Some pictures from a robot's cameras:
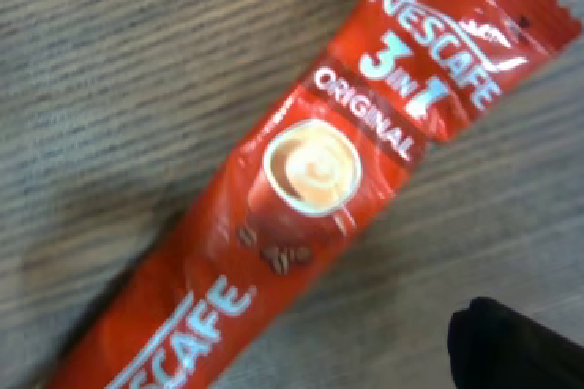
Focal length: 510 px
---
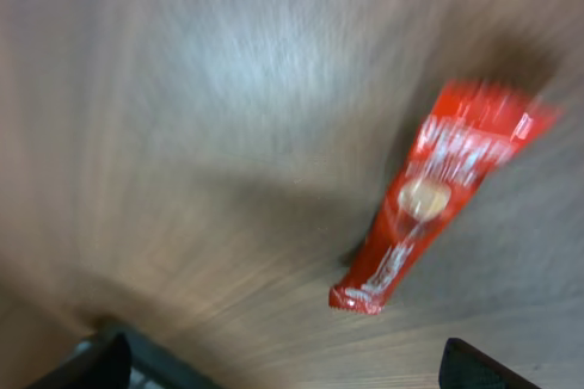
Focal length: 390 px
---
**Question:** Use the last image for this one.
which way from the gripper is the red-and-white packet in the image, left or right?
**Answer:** right

